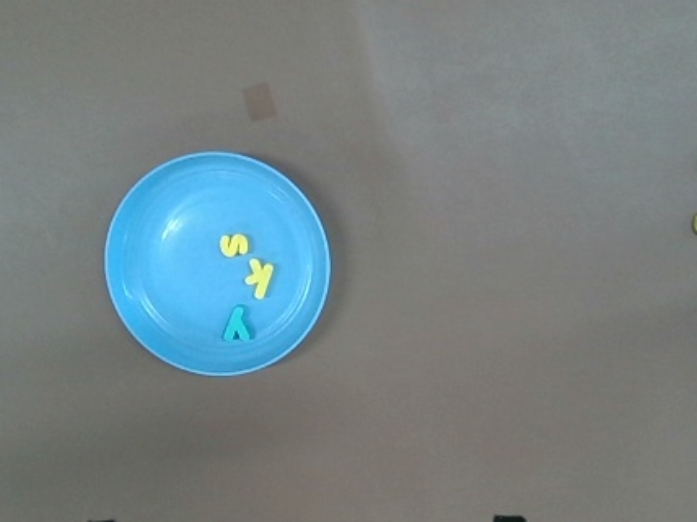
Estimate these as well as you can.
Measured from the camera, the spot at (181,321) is 577mm away.
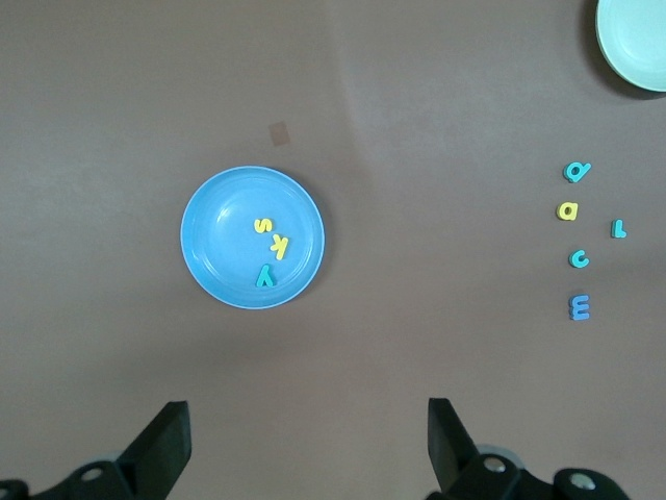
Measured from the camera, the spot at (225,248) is 575mm away.
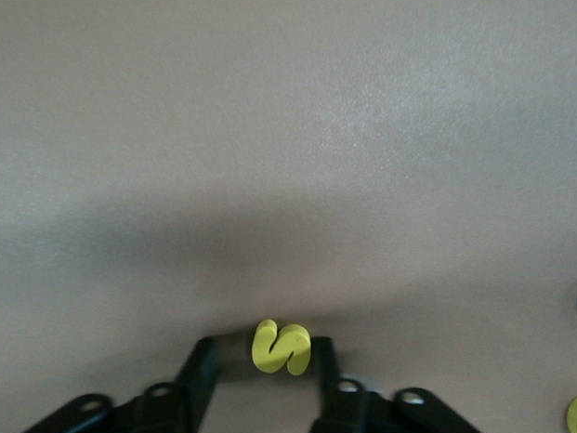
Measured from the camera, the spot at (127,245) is 147mm away.
